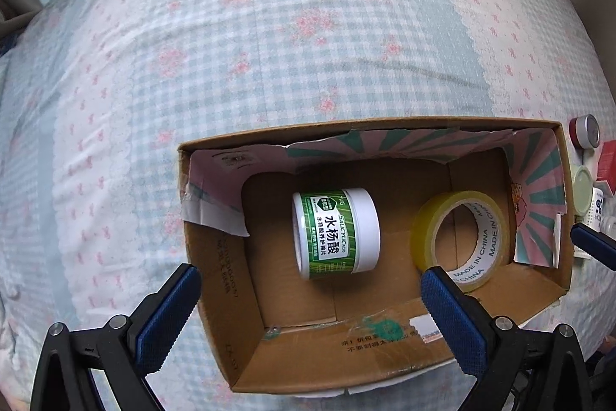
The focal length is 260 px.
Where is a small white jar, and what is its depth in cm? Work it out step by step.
Location: (336, 229)
Endpoints: (333, 190), (339, 272)
Size in pixels = sqrt((339 - 333)^2 + (272 - 190)^2) = 82 px
Real size: about 5.7 cm
Distance from the camera = focal length * real size / size in pixels = 260 * 5.7 / 82 = 18.1 cm
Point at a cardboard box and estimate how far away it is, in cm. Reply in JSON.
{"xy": [280, 332], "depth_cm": 21.8}
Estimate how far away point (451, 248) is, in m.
0.240
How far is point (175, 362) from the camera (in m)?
0.231
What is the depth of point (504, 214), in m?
0.233
